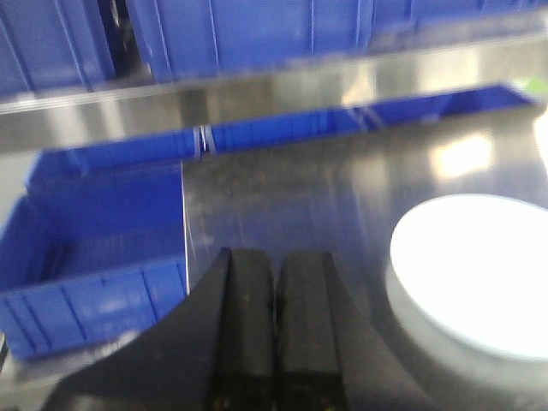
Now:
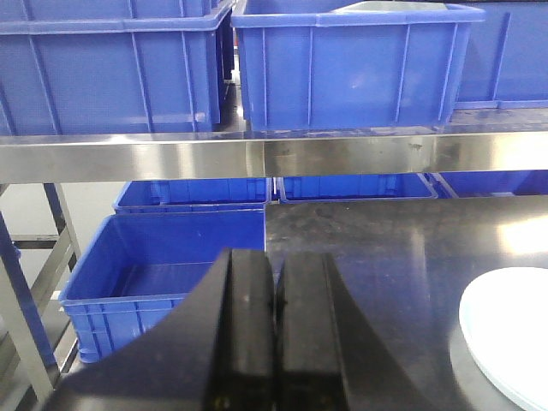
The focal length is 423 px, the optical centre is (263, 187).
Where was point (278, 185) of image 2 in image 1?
[207, 138]
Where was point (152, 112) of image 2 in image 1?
[28, 67]
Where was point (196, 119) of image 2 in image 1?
[83, 69]
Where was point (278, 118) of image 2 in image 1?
[182, 60]
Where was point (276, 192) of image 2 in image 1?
[205, 145]
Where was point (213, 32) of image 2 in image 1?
out of view
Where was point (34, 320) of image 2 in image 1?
out of view
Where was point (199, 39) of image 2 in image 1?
out of view
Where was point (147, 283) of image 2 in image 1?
[78, 262]
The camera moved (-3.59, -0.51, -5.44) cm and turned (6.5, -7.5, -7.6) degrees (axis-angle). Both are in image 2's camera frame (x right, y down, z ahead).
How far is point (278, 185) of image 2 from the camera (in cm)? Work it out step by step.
In image 1: (207, 138)
Lens distortion: small
Corrected for the turn = (207, 138) rotated by (-6.5, 7.5, 7.6) degrees = (266, 183)
Disparity in x = 266 - 278 = -12 px
Pixels from centre = 266 - 263 = 3 px
Depth = (focal length * move right - pixels from centre * move ahead) / disparity = (423 * (-3.59) - 3 * (-5.44)) / (-12) = (-1518.57 - (-16.32)) / (-12) = -1502.25 / (-12) = 125.2 cm
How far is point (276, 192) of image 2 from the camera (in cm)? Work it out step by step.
In image 1: (205, 145)
Lens distortion: small
Corrected for the turn = (205, 145) rotated by (-6.5, 7.5, 7.6) degrees = (264, 190)
Disparity in x = 264 - 276 = -12 px
Pixels from centre = 264 - 263 = 1 px
Depth = (focal length * move right - pixels from centre * move ahead) / disparity = (423 * (-3.59) - 1 * (-5.44)) / (-12) = (-1518.57 - (-5.44)) / (-12) = -1513.13 / (-12) = 126.1 cm
